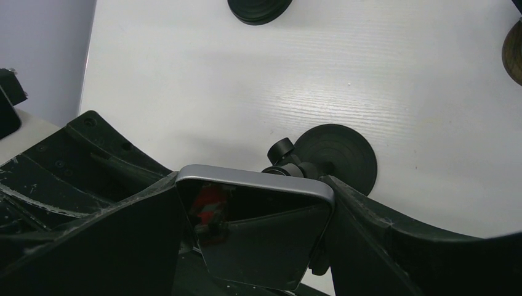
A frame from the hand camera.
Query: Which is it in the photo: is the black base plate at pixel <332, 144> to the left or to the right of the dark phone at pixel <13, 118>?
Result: Right
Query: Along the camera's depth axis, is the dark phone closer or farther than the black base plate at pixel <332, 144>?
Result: Closer
